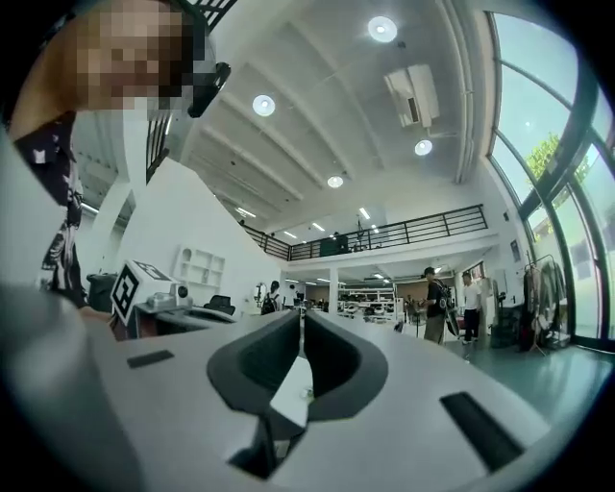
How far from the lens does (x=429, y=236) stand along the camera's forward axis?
382.0 centimetres

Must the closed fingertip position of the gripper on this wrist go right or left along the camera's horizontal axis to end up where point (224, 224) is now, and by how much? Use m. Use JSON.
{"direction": "left", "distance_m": 2.036}

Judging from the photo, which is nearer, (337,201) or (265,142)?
(265,142)

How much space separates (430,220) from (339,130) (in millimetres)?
4383

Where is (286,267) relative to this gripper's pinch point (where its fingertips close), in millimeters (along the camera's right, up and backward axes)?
(-943, -1341, -7213)

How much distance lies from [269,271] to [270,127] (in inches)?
201.69

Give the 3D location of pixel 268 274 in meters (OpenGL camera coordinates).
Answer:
(-1.121, -1.033, -4.276)

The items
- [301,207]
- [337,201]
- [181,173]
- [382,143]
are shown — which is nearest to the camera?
[181,173]

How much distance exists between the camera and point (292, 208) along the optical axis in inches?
327.59

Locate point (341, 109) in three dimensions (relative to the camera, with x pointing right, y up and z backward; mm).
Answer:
(1156, 4186, -3580)

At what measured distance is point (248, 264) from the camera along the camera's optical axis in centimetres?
374.9

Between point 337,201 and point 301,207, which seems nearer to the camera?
point 337,201

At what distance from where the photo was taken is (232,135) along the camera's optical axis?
15.178 ft

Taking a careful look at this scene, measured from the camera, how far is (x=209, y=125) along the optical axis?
4.067m

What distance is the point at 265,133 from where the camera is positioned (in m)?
4.465

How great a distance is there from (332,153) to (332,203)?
2.256 metres

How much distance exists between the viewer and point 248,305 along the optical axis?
3.467m

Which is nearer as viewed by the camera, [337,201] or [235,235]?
[235,235]

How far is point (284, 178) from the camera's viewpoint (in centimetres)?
686.7

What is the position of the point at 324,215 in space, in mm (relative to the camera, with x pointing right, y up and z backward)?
(906, 1186, -6784)

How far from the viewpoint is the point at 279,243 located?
292.70 inches

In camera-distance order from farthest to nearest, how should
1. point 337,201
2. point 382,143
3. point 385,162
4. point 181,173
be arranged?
1. point 337,201
2. point 385,162
3. point 382,143
4. point 181,173

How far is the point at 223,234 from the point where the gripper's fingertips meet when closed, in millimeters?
3767

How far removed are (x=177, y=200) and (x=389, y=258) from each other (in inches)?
228.96

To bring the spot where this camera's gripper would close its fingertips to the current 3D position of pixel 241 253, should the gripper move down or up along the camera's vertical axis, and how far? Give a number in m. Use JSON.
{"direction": "down", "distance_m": 0.283}

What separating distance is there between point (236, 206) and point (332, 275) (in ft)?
22.844

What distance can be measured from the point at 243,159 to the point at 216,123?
1.863m
